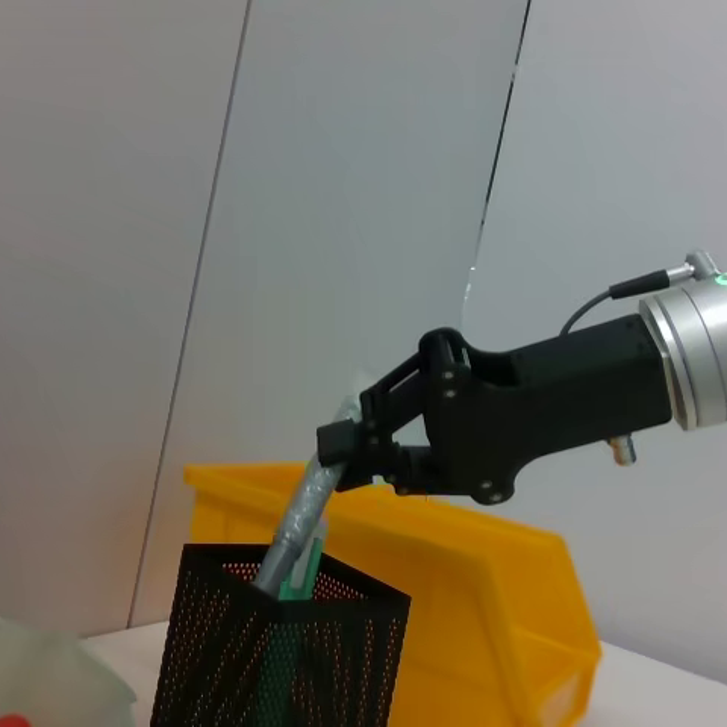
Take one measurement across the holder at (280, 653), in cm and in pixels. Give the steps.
Actual size ≈ 10.0 cm
Edge pixels: (167, 635), (405, 635)
Apparent size = 405 - 167 = 238 px
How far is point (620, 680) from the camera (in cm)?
70.0
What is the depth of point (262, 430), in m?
0.686
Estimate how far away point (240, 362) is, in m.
0.648
